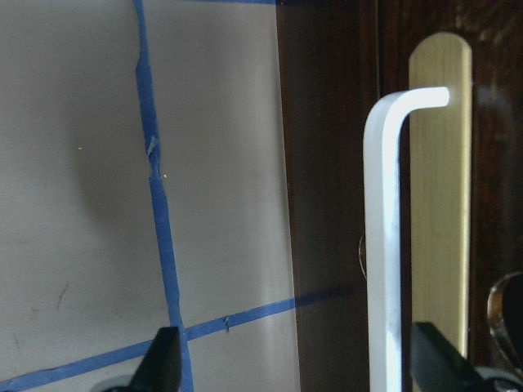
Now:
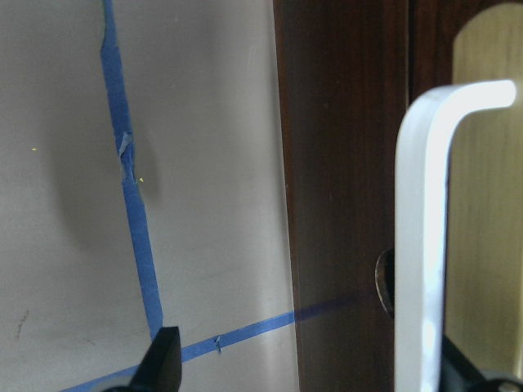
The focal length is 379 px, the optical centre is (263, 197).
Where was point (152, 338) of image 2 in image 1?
[170, 314]
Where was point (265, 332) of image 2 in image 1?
[269, 316]
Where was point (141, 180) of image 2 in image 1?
[165, 176]
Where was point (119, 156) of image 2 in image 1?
[147, 155]
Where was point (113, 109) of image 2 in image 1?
[144, 117]
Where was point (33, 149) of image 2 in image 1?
[79, 148]
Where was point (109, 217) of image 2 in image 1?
[138, 207]
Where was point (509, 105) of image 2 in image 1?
[445, 105]
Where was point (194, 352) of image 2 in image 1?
[206, 330]
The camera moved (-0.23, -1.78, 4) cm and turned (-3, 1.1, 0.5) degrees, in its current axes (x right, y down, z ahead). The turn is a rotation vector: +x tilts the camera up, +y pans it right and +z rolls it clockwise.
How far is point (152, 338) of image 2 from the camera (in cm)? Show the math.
Match in image 1: (170, 314)
Lens distortion: small
With the camera's turn undone = (170, 314) rotated by (3, -1.1, -0.5) degrees = (165, 294)
Shift in y = 294 - 338 = -44 px
Pixels from centre = 294 - 197 = 97 px
Depth = (focal length * move down - pixels from centre * move ahead) / shift = (379 * (-1.78) - 97 * 4) / (-44) = (-674.62 - 388) / (-44) = -1062.62 / (-44) = 24.2 cm
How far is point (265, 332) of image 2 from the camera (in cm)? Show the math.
Match in image 1: (269, 316)
Lens distortion: small
With the camera's turn undone = (269, 316) rotated by (3, -1.1, -0.5) degrees = (263, 294)
Shift in y = 294 - 332 = -38 px
Pixels from centre = 294 - 197 = 97 px
Depth = (focal length * move down - pixels from centre * move ahead) / shift = (379 * (-1.78) - 97 * 4) / (-38) = (-674.62 - 388) / (-38) = -1062.62 / (-38) = 28.0 cm
